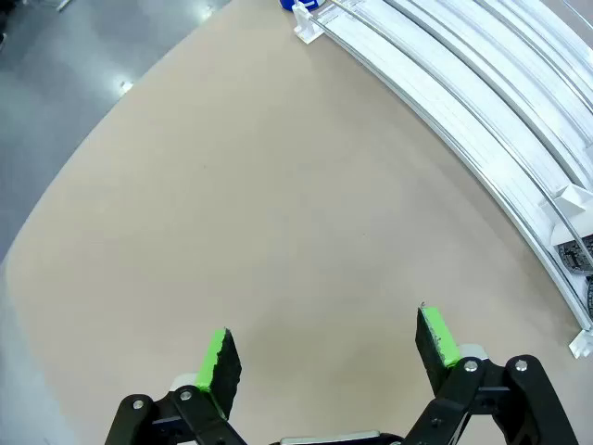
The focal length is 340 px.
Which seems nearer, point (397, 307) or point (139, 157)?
point (397, 307)

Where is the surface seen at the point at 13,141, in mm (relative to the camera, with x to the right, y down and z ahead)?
(-1847, -558, 1581)

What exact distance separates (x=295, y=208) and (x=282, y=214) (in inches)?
0.44

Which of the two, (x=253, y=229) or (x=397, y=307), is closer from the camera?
(x=397, y=307)

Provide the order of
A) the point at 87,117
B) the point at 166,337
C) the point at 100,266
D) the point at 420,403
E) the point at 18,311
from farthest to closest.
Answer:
the point at 87,117 → the point at 18,311 → the point at 100,266 → the point at 166,337 → the point at 420,403

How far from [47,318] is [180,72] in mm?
313

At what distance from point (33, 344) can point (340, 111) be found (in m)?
0.44

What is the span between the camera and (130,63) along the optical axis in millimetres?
1409

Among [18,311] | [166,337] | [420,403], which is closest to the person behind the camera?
[420,403]

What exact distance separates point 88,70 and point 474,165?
197.6cm

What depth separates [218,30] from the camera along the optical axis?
0.29 meters

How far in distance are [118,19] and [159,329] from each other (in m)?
2.00

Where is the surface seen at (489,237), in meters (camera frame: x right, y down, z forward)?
(0.146, 0.008, 0.224)

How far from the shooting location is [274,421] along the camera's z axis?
0.24 m

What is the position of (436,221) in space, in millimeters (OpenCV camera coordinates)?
(104, -4, 234)

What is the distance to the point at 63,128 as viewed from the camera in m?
1.46

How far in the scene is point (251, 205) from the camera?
26.5cm

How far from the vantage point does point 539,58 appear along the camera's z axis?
0.22 m

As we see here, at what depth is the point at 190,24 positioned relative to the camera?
4.481ft

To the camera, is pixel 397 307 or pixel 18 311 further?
pixel 18 311

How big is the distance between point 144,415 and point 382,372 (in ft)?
0.62

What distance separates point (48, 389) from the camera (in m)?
0.30

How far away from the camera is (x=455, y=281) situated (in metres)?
0.23
